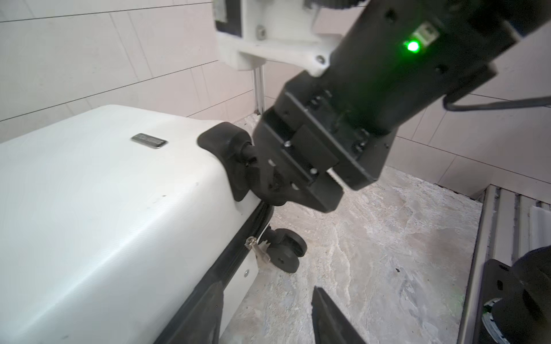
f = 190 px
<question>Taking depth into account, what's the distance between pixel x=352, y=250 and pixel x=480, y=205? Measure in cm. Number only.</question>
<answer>31.3</answer>
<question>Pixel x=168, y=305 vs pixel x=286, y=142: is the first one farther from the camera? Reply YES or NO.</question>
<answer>YES</answer>
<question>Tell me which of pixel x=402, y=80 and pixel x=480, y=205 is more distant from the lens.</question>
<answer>pixel x=480, y=205</answer>
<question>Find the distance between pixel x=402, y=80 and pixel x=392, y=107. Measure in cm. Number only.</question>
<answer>1.2</answer>
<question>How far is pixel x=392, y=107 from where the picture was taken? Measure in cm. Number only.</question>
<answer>9.5</answer>
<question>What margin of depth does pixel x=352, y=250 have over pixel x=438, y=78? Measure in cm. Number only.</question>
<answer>26.9</answer>
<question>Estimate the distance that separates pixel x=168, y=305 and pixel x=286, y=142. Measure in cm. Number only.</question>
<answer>15.1</answer>
